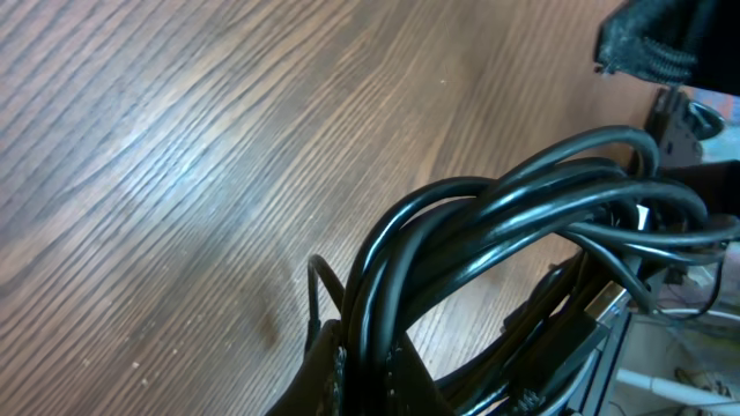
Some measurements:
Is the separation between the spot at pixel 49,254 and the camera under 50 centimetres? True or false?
true

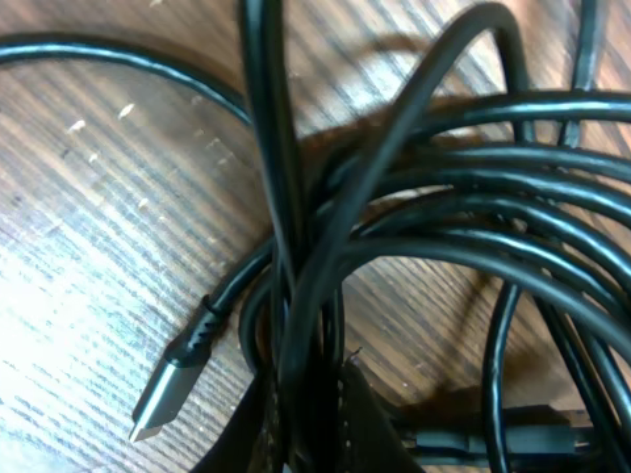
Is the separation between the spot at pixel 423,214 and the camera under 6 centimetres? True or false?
false

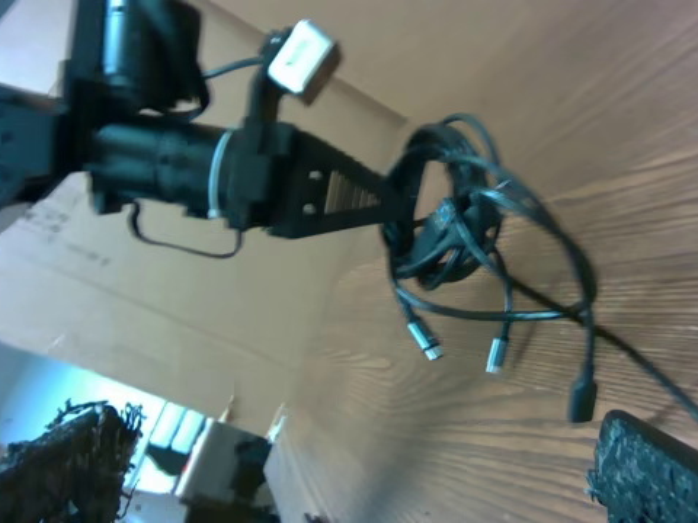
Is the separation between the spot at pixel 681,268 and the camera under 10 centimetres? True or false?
false

